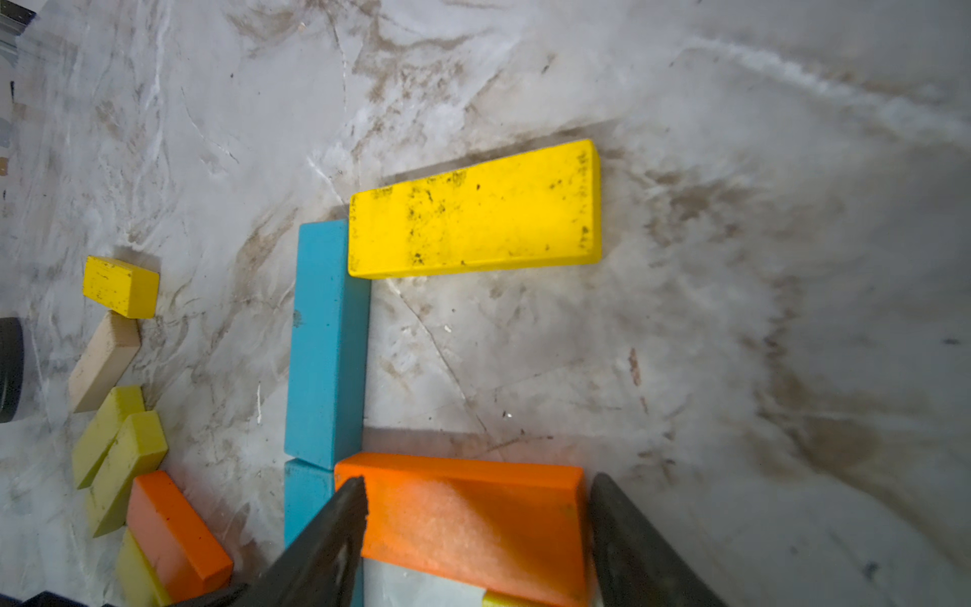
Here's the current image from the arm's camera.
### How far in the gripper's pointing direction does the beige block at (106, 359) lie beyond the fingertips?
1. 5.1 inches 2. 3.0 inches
1

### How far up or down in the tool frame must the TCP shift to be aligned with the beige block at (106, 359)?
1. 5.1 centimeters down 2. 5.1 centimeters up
1

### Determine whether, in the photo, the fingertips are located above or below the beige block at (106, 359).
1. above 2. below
2

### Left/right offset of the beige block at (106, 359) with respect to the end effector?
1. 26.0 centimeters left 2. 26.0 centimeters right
1

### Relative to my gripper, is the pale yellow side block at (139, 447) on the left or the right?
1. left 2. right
1

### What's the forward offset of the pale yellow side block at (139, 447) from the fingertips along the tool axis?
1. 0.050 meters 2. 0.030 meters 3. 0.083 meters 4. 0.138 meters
3

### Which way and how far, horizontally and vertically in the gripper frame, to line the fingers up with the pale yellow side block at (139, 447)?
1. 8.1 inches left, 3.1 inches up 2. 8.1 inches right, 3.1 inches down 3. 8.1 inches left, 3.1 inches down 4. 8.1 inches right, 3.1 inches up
3

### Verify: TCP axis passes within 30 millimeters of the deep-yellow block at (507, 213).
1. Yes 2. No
2

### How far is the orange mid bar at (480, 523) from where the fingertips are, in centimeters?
1.0 centimeters

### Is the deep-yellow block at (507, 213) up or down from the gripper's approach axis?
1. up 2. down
1

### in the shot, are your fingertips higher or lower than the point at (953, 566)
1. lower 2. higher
2

